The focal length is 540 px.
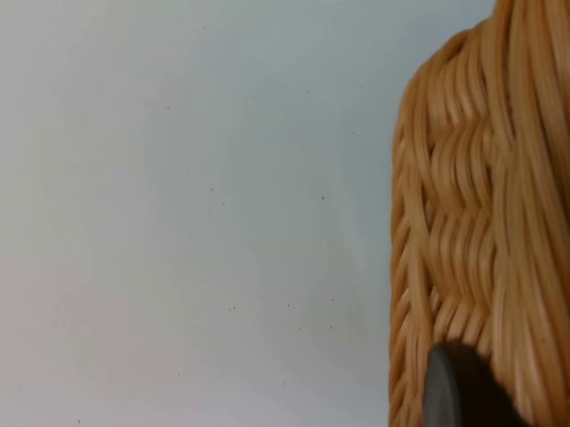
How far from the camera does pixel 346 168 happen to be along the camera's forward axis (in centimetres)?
33.2

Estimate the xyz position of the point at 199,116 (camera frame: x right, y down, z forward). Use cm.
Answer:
(-4.7, -5.7, 29.0)

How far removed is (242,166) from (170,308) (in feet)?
0.28

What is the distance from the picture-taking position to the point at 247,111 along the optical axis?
30.4 cm

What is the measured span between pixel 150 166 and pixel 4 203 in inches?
2.64

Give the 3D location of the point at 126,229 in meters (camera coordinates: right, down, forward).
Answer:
(-0.078, 0.003, 0.264)

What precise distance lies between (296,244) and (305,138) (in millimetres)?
63

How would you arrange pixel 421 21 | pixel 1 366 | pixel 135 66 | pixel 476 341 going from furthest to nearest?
pixel 421 21, pixel 135 66, pixel 1 366, pixel 476 341

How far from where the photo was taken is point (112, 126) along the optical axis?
10.50 inches

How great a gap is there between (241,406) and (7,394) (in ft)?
0.36

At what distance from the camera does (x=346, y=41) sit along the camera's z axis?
347 mm

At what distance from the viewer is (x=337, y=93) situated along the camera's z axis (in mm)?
337

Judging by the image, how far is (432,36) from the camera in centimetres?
38.7

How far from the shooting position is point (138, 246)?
0.870ft

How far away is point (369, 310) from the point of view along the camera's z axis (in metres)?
0.33

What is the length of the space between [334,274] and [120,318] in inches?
4.84

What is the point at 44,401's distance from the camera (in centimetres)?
23.7

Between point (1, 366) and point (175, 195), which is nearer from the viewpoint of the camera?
point (1, 366)

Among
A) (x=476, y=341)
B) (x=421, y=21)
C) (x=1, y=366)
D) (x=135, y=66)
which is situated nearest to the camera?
(x=476, y=341)

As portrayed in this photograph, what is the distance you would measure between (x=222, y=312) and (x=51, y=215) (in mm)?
94

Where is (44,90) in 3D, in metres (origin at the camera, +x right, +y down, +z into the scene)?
(-0.112, -0.061, 0.254)
